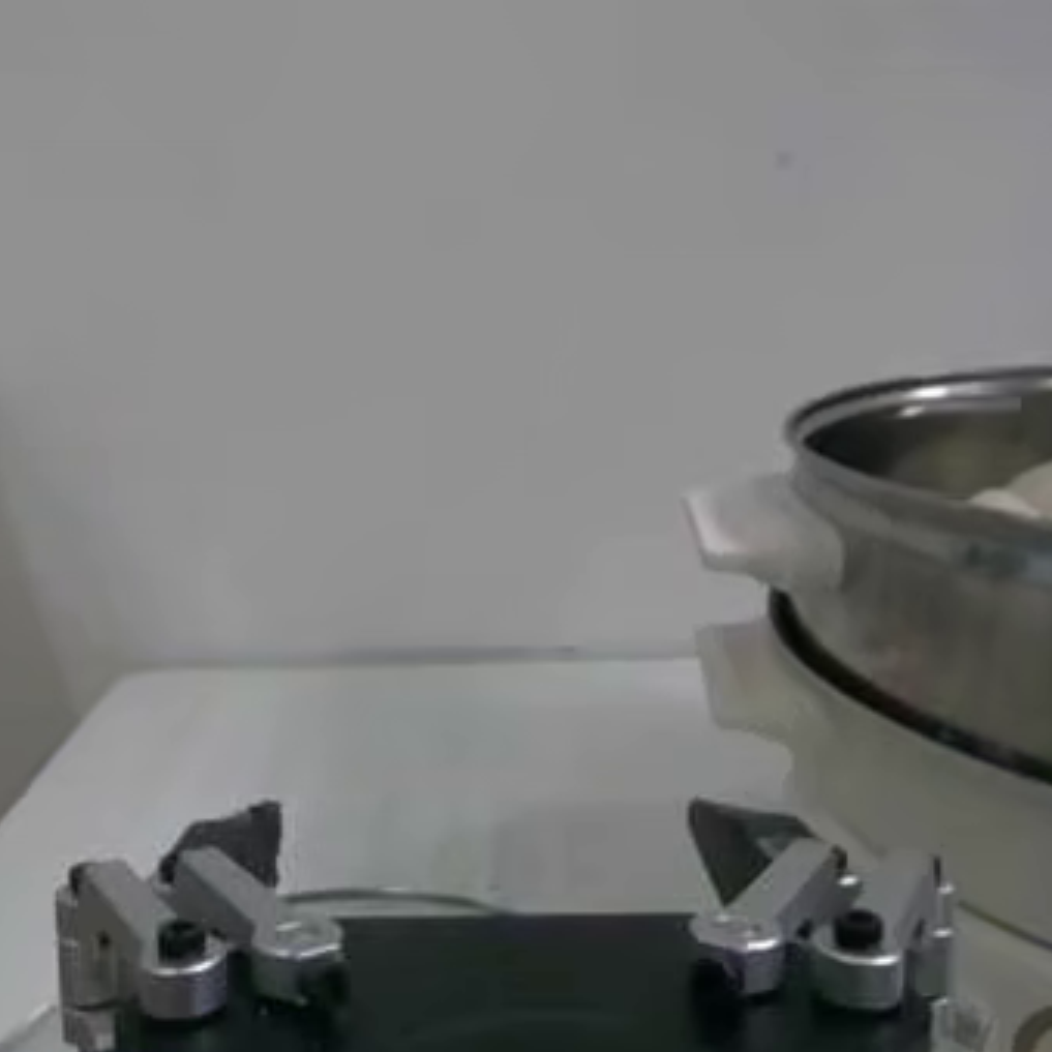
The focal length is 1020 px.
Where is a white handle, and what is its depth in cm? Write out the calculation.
Location: (768, 538)
Endpoints: (696, 533), (836, 533)
Size in the image = 836 - 696 = 140 px
Real size ≈ 4.6 cm
Distance = focal length * real size / size in the image = 1020 * 4.6 / 140 = 33.5 cm
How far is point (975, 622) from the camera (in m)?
0.28
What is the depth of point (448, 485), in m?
0.69
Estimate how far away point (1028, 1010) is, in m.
0.30
